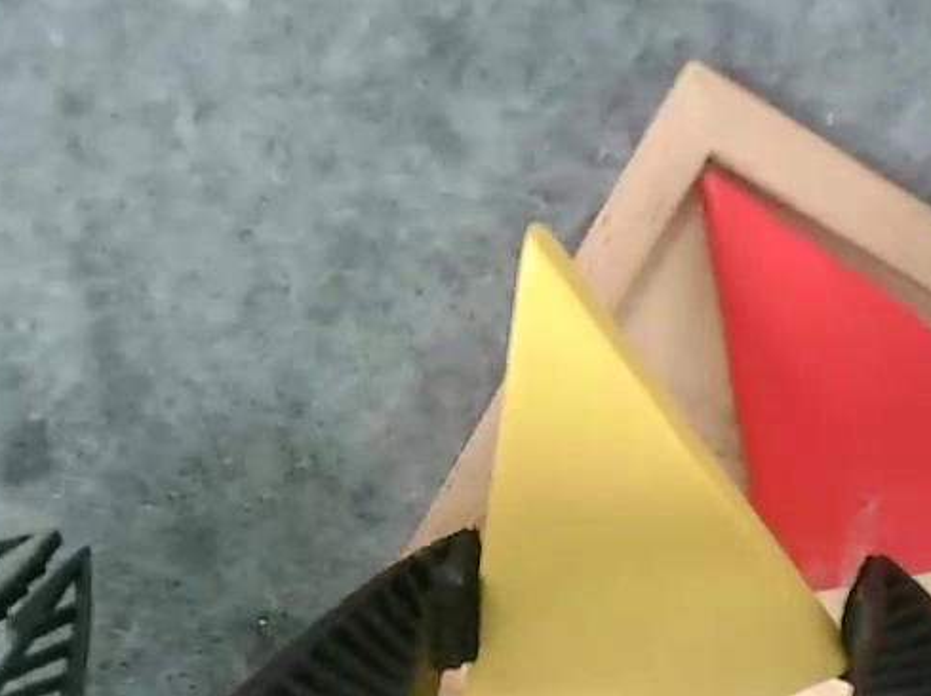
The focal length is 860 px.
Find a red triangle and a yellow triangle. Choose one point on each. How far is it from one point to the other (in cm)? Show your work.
Red triangle: pixel (888, 444), depth ≈ 13.7 cm
Yellow triangle: pixel (648, 615), depth ≈ 11.3 cm
Difference in the image plane ≈ 4.6 cm
Depth difference = 13.7 − 11.3 = 2.4 cm
Distance = √(difference in the image plane² + depth difference²) = √(4.6² + 2.4²) = 5.2 cm
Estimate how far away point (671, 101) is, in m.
0.126
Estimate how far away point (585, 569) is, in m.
0.112
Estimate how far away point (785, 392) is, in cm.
13.8
